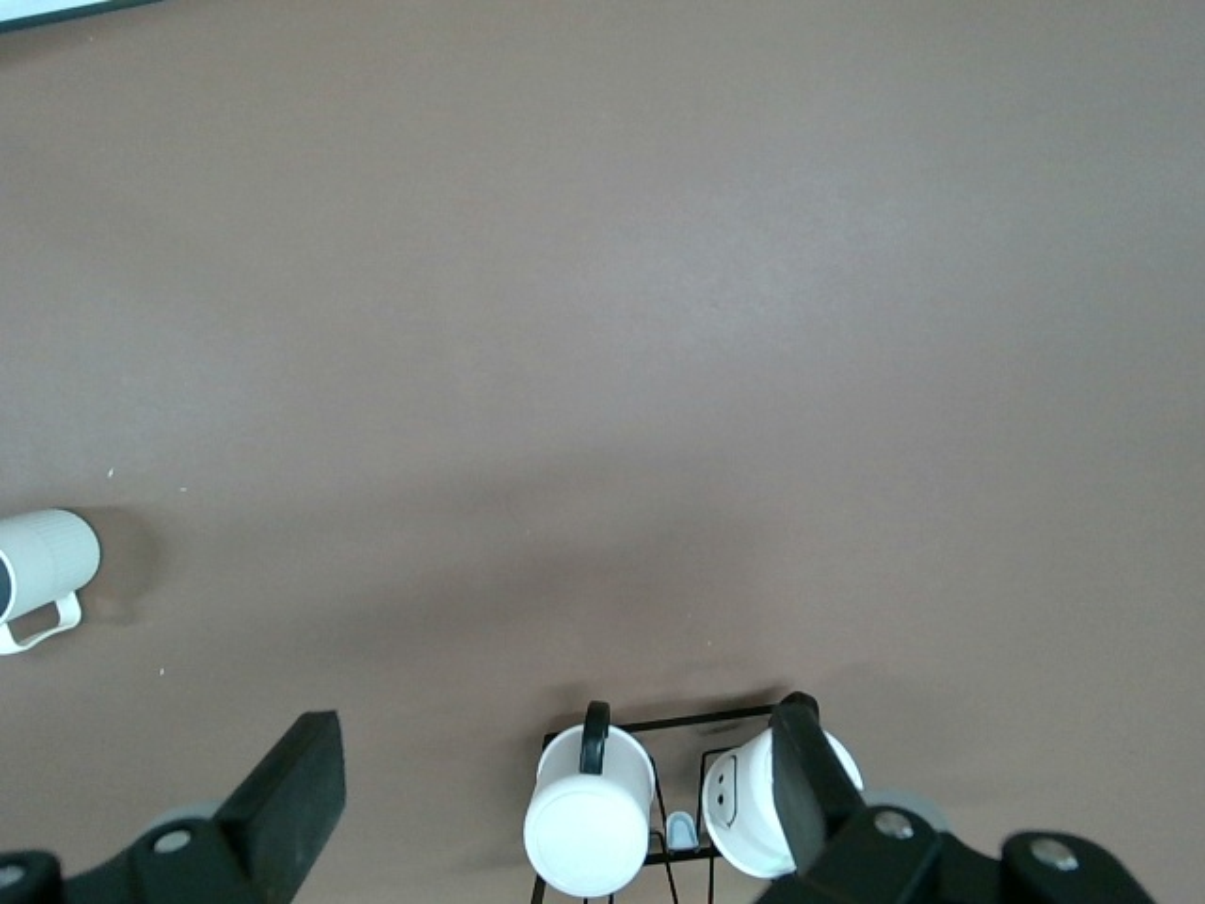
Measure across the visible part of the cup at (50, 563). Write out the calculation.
Actual size ≈ 11.3 cm
Edges: (50, 509), (50, 637)
Size in pixels = 637 − 509 = 128 px
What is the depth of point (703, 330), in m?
0.59
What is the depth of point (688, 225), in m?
0.58
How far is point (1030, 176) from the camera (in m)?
0.56
